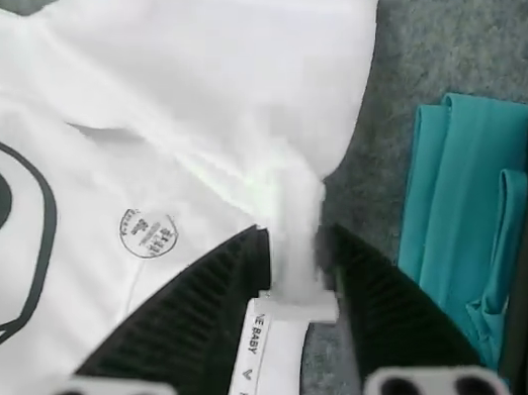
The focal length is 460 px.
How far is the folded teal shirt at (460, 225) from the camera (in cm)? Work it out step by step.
True size ≈ 4.6 cm
Opposite edges: (403, 213), (519, 238)
Size in pixels = sqrt((519 - 403)^2 + (238 - 213)^2) = 119 px
Distance from the camera = focal length * true size / size in pixels = 460 * 4.6 / 119 = 17.8 cm
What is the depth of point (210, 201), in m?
0.174
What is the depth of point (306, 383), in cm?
20.0
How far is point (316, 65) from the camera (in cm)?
17.4
